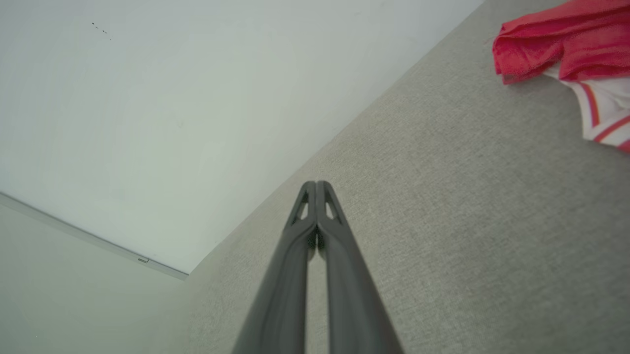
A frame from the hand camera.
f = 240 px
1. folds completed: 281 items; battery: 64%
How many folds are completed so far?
281 items
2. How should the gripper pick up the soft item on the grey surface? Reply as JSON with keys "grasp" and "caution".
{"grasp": "pinch a raised fold between the fingertips", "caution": "lift slowly so the layers don't slip or snag"}
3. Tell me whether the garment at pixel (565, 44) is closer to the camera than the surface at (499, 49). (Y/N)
Y.
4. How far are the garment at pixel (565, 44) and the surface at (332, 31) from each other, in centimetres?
The distance is about 45.3 cm.
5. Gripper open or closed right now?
closed, fingertips together
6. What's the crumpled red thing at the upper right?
red cloth
